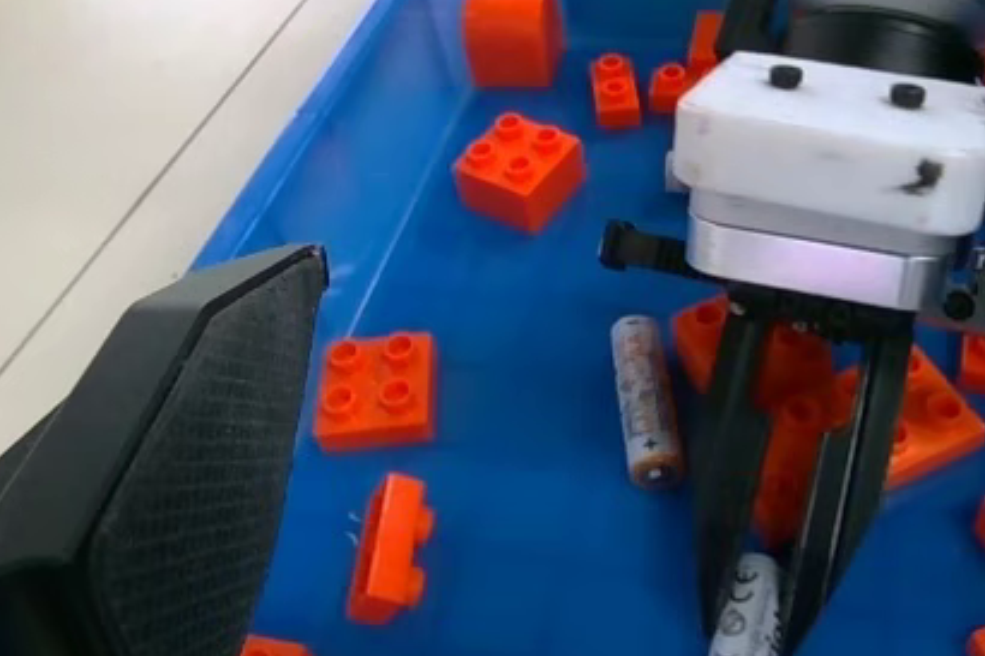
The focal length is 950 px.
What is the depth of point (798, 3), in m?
0.203
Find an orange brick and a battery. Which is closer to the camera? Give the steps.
Orange brick: at (522, 171), depth ≈ 28.8 cm
Battery: at (654, 455), depth ≈ 22.2 cm
Comparison: 22.2 < 28.8
Closer to the camera: battery
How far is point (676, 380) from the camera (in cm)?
24.8
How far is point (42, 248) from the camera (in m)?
0.333
